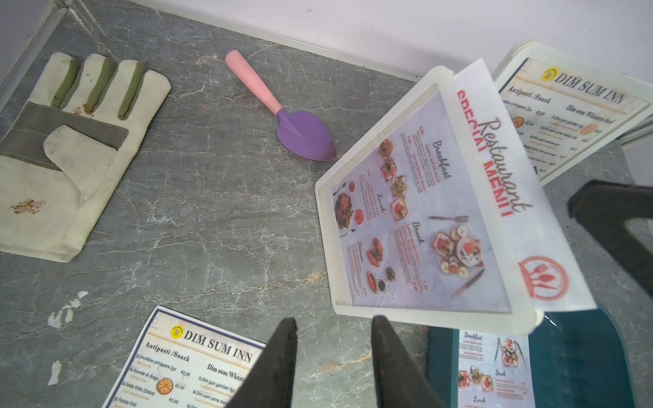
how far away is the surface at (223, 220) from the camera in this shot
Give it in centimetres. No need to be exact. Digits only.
30
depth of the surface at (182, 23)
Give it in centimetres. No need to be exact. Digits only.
38
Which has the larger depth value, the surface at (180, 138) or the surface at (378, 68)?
surface at (378, 68)
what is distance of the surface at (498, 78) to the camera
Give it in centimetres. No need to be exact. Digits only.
22
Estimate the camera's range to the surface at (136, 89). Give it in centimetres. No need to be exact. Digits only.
32
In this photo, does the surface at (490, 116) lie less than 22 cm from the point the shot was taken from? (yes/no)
Yes.
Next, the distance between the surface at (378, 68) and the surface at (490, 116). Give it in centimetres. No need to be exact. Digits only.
37
